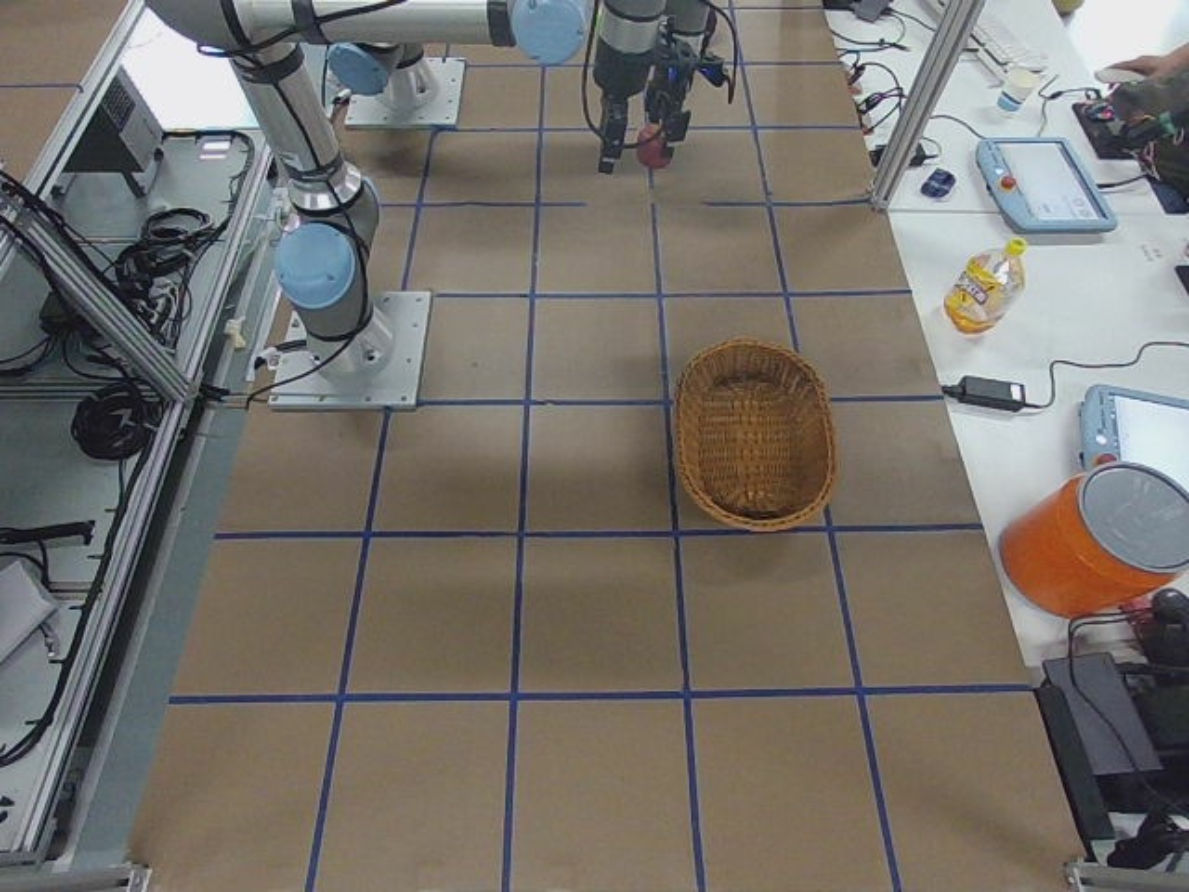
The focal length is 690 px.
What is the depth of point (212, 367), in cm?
213.0
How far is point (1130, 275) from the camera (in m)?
1.410
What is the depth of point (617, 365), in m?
1.220
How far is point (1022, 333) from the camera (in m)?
1.345
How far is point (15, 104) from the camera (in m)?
1.537
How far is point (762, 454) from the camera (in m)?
1.107
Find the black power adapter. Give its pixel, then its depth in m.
(1002, 393), 1.254 m
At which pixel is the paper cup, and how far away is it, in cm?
(1011, 97), 165.3 cm
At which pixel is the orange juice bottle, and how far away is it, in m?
(987, 288), 1.262 m
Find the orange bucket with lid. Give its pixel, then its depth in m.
(1113, 537), 0.916 m
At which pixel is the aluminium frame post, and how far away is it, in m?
(953, 36), 1.101 m
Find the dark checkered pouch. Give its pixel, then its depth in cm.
(939, 183), 152.0 cm
